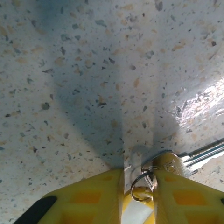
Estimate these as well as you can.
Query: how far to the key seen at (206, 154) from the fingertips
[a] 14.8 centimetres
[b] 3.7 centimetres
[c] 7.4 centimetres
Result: [b]
